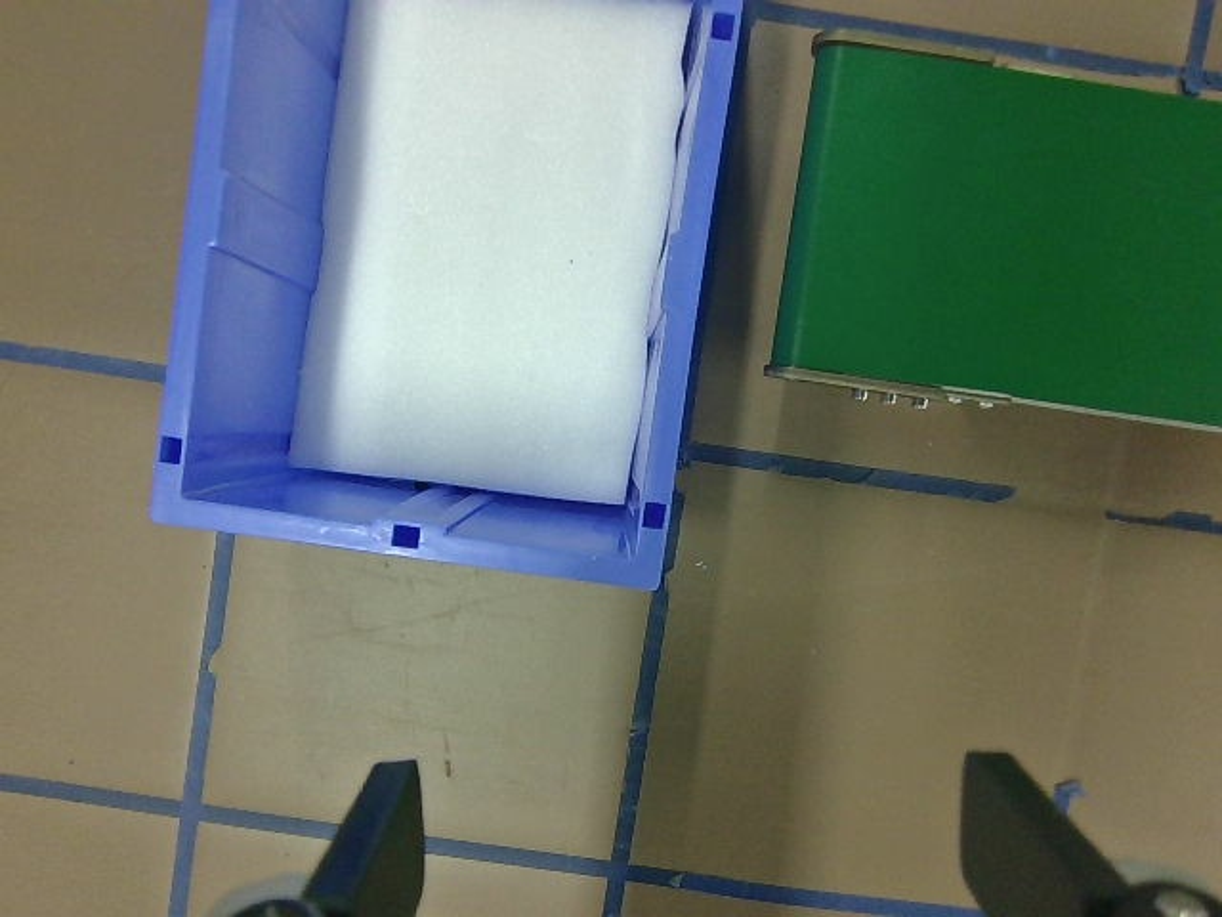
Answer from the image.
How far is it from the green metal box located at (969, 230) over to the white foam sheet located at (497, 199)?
Around 227 mm
